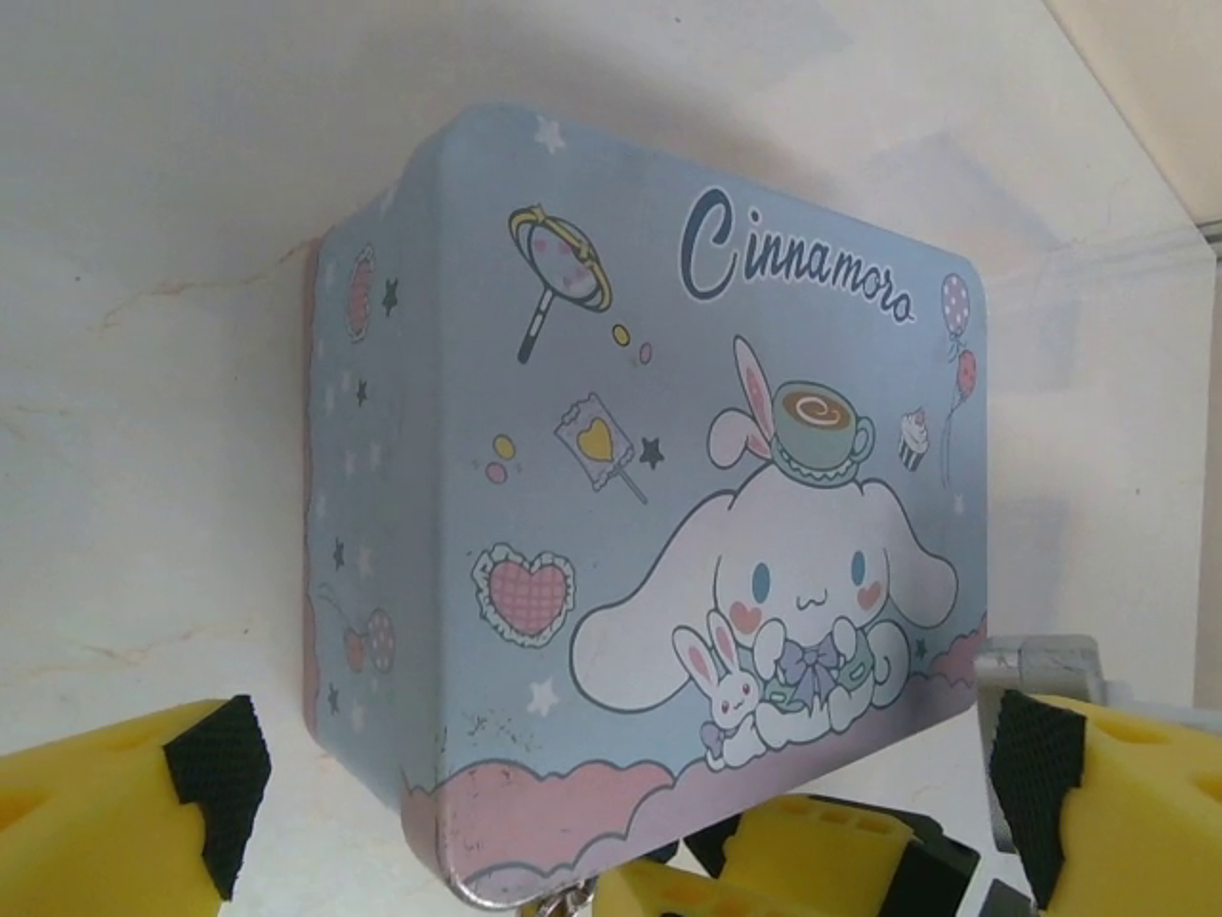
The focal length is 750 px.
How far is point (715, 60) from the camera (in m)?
0.259
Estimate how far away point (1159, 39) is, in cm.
48.9
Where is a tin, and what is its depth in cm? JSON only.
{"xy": [631, 478], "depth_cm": 13.2}
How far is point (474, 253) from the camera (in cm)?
11.5
